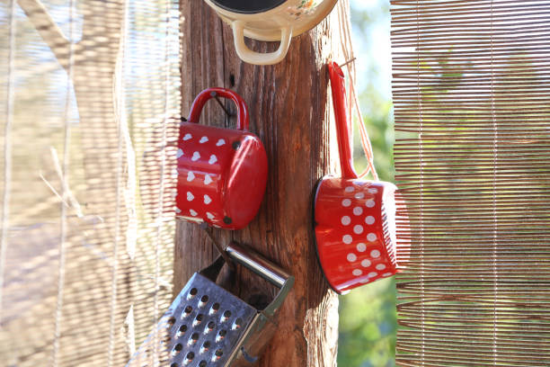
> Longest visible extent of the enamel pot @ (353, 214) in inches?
8.3in
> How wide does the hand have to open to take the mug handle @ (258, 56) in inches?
1.8in
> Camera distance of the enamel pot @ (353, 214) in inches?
26.6in
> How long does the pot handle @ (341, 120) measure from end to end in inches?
4.5in
